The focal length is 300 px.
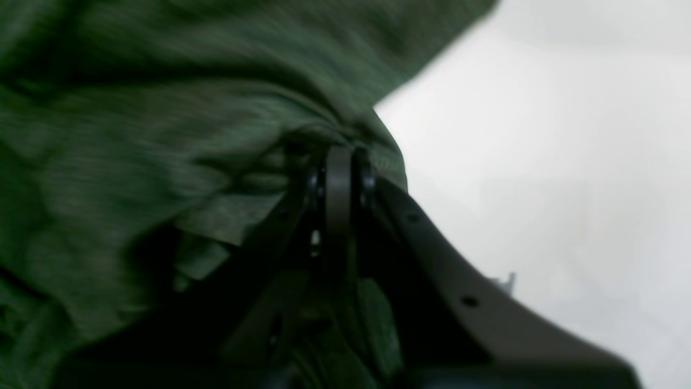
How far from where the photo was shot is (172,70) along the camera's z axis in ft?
0.376

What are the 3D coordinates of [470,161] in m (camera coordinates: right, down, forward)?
(0.059, -0.016, 0.141)

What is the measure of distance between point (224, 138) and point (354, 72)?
0.192 ft

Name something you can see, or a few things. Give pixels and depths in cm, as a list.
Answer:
- shirt (135, 134): 11.4 cm

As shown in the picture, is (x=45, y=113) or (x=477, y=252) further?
(x=477, y=252)

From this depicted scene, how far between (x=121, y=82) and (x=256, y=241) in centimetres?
9.6

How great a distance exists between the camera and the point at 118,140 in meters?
0.114

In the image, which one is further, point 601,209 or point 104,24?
point 601,209

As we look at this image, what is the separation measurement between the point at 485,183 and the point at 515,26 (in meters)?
0.069

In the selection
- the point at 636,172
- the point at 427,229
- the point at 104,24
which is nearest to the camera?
the point at 427,229

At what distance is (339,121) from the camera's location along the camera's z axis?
0.399 feet

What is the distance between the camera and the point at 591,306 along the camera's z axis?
16.9 cm

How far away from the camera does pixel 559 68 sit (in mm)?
132

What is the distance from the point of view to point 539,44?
12.9cm

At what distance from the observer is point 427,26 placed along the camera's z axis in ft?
0.387

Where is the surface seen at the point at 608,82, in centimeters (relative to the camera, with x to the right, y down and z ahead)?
(12.1, -5.2, 13.5)

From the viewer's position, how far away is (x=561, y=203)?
0.492 feet

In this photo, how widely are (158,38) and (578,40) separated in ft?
0.574
